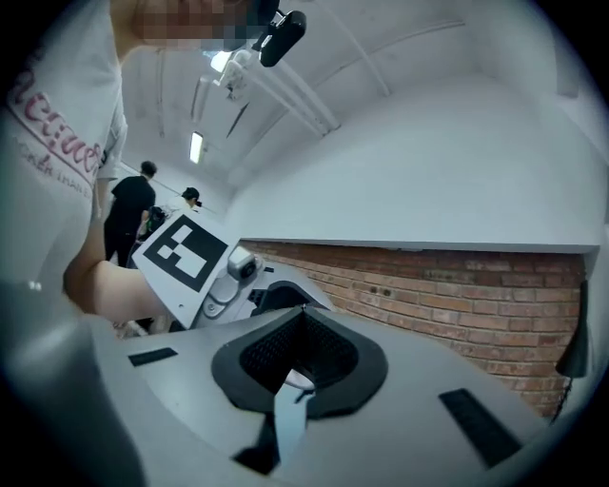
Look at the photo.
[request] Find the depth of the point at column 328, row 154. Report lengths in mm. No need to be exact.
[reply] 1384
[request] Estimate depth: the point at column 290, row 166. Report lengths in mm. No need to be exact.
[reply] 1890
[request] distance the point at column 409, row 192 and the point at column 290, row 166
Report lengths in mm. No need to be exact.
[reply] 1657
[request] How far is the point at column 328, row 154 from the point at column 406, row 302? Report lengths in mm. No need to be exact.
[reply] 1483
[request] Depth to the point at column 406, row 302, please. Report lengths in mm. No need to be exact.
[reply] 565
[request] If you measured from the camera, would the point at column 409, row 192 or the point at column 424, row 331 be closer?
[reply] point at column 424, row 331
